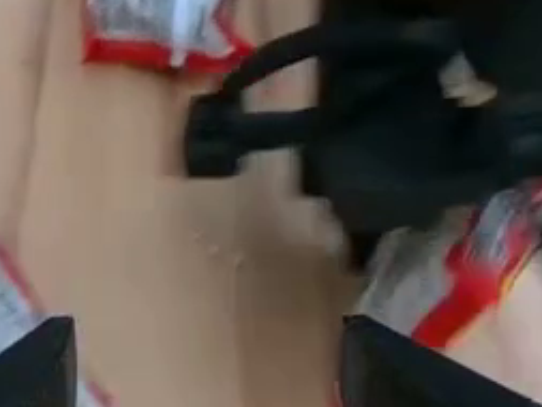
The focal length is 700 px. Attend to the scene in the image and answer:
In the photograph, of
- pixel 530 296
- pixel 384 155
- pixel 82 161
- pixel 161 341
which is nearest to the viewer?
pixel 384 155

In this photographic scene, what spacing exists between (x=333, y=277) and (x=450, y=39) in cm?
18.5

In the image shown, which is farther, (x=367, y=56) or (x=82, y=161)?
(x=82, y=161)

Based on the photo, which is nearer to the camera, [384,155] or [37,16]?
[384,155]

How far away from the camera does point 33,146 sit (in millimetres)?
370

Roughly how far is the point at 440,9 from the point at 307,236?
0.189 metres

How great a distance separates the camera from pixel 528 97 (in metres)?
0.243

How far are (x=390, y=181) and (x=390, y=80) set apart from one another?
0.126 feet

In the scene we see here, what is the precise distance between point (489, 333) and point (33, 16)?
0.330 meters

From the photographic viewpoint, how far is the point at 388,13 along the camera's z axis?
0.815 feet

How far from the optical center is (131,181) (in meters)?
0.379

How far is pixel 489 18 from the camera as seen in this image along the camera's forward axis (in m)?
0.226

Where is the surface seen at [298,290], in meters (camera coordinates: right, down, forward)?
(0.013, 0.046, 0.375)

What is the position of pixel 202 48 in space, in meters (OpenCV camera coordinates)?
(-0.043, -0.095, 0.428)

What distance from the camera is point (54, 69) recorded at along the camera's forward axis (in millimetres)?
409

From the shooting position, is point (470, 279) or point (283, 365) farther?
point (283, 365)

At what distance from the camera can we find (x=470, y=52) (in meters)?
0.230

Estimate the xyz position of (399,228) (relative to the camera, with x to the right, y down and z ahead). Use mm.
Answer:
(48, 10, 285)

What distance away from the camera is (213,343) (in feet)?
1.114

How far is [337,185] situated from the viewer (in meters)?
0.272

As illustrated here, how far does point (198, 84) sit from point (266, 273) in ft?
0.451

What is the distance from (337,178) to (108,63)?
21.4 centimetres

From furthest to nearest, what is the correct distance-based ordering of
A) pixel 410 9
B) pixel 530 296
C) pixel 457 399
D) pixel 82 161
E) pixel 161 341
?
pixel 530 296 > pixel 82 161 > pixel 161 341 > pixel 410 9 > pixel 457 399
